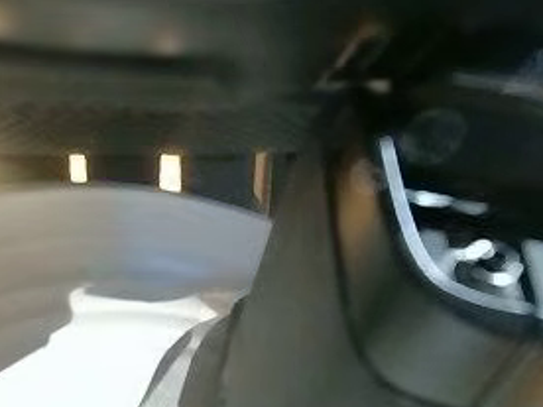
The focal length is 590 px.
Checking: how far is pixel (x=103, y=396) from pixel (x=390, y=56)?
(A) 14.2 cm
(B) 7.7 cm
B

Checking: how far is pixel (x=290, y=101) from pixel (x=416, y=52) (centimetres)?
1.3 cm

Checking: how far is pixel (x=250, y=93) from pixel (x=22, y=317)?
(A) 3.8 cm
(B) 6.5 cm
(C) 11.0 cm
B

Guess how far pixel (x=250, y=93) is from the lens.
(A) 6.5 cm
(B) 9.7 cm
A

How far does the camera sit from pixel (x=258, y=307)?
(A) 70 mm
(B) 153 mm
A

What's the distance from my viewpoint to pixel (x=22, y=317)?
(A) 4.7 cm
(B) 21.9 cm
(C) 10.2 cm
C

